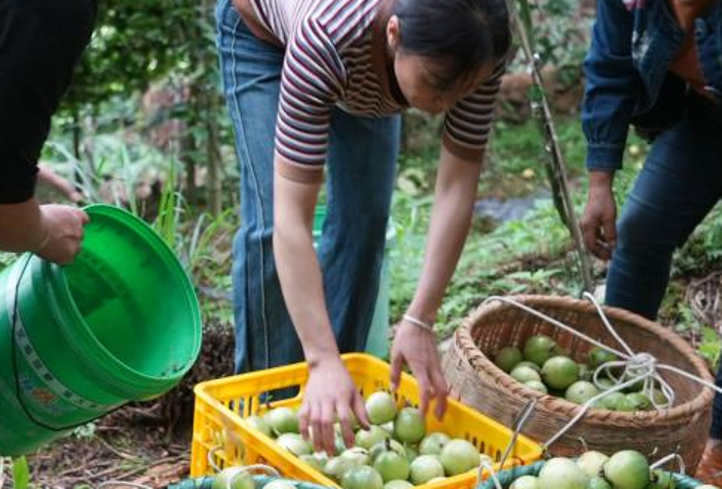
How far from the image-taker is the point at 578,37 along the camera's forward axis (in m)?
7.91

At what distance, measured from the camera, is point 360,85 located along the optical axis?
2.34m

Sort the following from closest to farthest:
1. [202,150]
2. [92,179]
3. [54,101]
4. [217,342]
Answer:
1. [54,101]
2. [217,342]
3. [92,179]
4. [202,150]

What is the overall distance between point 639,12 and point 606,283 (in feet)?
2.44

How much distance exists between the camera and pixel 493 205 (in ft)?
20.3

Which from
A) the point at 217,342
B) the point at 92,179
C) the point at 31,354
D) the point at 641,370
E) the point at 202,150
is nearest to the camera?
the point at 31,354

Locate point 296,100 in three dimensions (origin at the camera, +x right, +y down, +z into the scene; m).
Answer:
(-0.12, -0.27, 2.18)

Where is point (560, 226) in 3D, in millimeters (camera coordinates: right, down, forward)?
(769, -70, 4613)

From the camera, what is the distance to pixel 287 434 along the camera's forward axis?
244 cm

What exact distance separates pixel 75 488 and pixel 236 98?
3.40ft

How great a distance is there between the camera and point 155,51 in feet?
17.4

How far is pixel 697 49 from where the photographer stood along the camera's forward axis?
2542mm

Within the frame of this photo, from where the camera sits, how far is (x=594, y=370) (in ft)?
8.97

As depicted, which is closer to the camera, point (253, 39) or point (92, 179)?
point (253, 39)

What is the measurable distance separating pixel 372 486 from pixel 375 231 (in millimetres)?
694

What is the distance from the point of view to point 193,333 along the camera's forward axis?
2.39m

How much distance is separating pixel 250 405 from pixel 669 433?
34.5 inches

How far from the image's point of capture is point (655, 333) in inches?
110

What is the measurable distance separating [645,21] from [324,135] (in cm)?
86

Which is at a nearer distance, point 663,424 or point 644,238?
point 663,424

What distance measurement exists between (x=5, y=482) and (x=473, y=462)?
124 cm

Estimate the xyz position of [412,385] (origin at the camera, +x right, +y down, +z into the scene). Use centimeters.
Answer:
(11, 31, 261)
